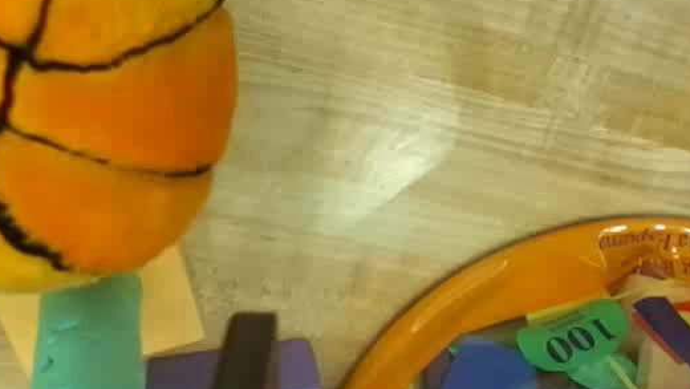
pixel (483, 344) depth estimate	15.5 in.
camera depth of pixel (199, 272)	16.4 in.
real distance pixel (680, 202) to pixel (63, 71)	11.4 in.
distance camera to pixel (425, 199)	16.4 in.
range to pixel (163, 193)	11.6 in.
